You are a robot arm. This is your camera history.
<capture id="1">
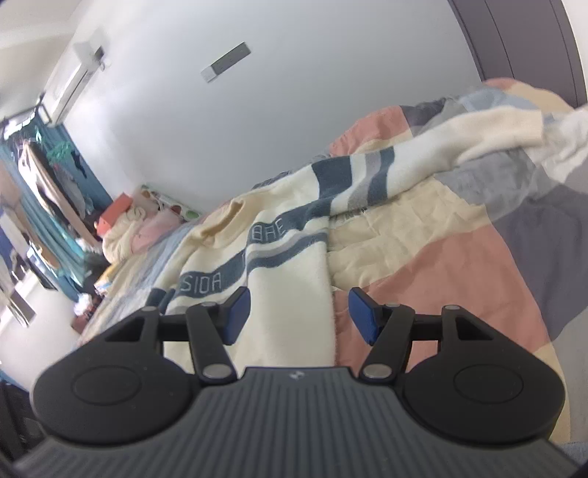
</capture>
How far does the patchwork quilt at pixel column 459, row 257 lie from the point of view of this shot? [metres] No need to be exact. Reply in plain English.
About 0.3 m.
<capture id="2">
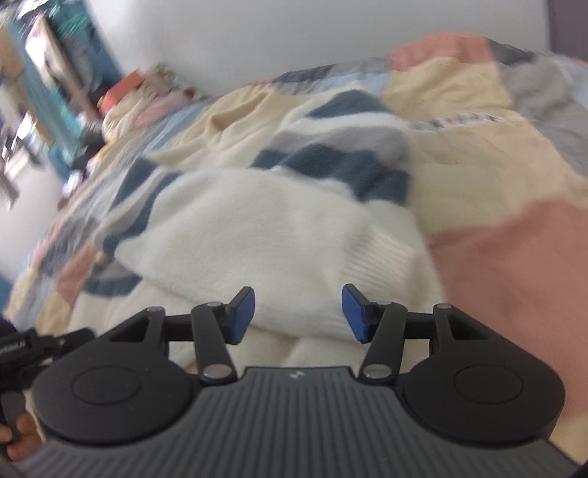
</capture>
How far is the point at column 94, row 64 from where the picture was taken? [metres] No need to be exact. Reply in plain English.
About 1.3 m from the camera.
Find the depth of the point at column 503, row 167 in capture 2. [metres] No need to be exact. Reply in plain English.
I'd estimate 0.2 m.
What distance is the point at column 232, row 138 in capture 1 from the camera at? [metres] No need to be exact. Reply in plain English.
Somewhere near 1.8 m.
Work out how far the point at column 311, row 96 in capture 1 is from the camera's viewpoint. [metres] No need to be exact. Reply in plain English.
The depth is 1.6 m.
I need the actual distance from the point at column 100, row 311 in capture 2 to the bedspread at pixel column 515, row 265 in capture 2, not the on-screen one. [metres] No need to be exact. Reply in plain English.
I get 0.4 m.
